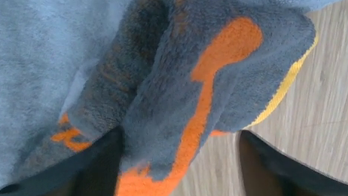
### how much further forward from the gripper tips to the grey towel seen at 38,4
[cm]
6.7

### For alignment with the grey towel seen at 38,4, would you move the gripper left or right?
left

